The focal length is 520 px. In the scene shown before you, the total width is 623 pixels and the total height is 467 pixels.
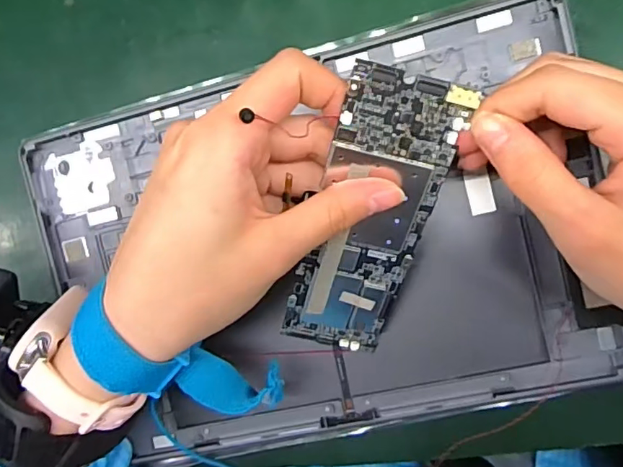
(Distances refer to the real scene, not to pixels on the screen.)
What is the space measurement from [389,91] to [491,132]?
1.49 inches

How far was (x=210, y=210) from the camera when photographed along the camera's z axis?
164mm

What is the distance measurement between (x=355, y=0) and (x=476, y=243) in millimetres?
134

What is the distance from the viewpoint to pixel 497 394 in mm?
228

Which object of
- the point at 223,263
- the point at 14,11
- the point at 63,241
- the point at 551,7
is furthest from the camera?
the point at 14,11

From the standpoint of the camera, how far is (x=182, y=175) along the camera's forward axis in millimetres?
165

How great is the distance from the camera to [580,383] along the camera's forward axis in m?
0.223

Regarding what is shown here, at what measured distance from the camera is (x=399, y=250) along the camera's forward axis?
21.0 centimetres

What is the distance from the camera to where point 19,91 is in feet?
0.956

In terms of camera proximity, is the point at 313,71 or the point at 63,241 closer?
the point at 313,71

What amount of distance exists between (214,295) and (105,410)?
67 mm

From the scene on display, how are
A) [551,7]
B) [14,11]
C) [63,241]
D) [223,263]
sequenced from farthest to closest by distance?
[14,11], [63,241], [551,7], [223,263]

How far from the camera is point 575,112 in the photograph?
16.4cm

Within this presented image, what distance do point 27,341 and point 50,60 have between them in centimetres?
17.1

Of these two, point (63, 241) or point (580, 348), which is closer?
point (580, 348)

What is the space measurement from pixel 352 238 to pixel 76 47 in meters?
0.194

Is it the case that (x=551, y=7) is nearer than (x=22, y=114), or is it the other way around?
(x=551, y=7)

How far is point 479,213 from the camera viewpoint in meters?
0.229

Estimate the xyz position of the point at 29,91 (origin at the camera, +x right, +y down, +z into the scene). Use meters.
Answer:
(-0.157, -0.080, 0.289)

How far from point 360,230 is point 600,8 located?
0.519 feet

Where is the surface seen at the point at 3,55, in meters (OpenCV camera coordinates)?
(-0.173, -0.101, 0.292)

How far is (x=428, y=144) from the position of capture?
0.187 meters

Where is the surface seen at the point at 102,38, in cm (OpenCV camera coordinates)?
(-11.3, -10.5, 27.9)
